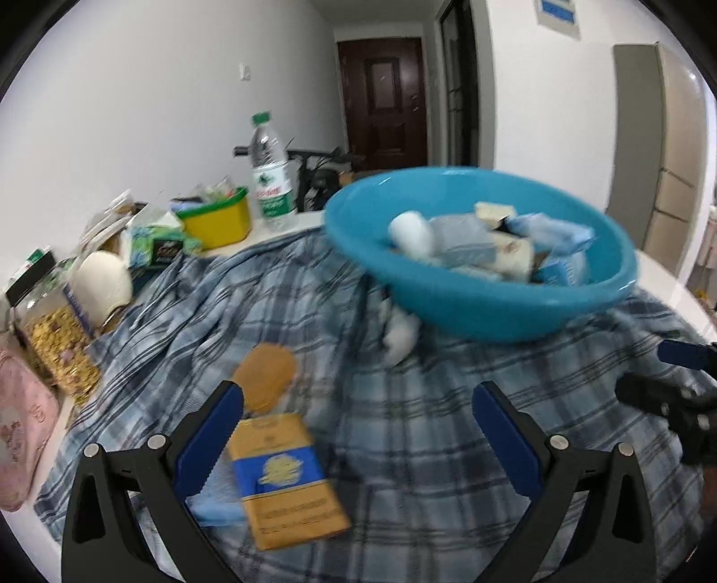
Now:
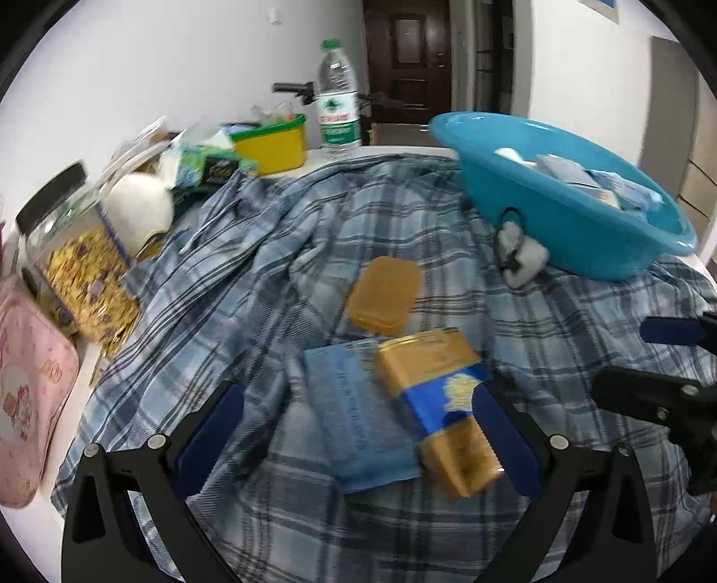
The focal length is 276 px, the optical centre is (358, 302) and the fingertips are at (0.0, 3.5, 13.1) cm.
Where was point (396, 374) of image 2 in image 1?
[231, 448]
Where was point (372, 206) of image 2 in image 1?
[274, 289]
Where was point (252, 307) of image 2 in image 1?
[164, 385]
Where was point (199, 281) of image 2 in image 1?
[136, 358]
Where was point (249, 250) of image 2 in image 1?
[172, 334]
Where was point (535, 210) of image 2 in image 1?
[403, 289]
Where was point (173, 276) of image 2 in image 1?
[122, 350]
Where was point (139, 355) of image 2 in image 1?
[97, 410]
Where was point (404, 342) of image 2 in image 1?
[244, 424]
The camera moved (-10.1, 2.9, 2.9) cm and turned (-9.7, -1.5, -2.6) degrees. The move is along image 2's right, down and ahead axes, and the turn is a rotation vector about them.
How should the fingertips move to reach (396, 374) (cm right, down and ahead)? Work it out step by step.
In image 1: (231, 448)
Lens distortion: too large to triangulate
Depth by eye ≈ 13.4 cm
Right of the camera = (x - centre x) × depth / focal length = (396 - 358) × 13.4 / 276 = 1.8 cm
Down from the camera = (y - centre y) × depth / focal length = (374 - 302) × 13.4 / 276 = 3.5 cm
Offset = (right, down, depth) - fingertips = (1.8, 3.5, 13.4) - (0.0, 3.5, 13.1) = (1.8, 0.0, 0.3) cm
Is that point where the fingertips would close? yes
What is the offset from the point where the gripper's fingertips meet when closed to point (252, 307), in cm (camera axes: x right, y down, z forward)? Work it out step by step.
In image 1: (164, 385)
Lens distortion: too large to triangulate
Depth by eye ≈ 18.1 cm
Right of the camera ≈ -7.3 cm
Down from the camera ≈ 0.4 cm
Offset = (right, down, depth) - fingertips = (-7.3, 0.4, 18.1) - (0.0, 3.5, 13.1) = (-7.3, -3.1, 5.0) cm
Is that point where the fingertips would close? no
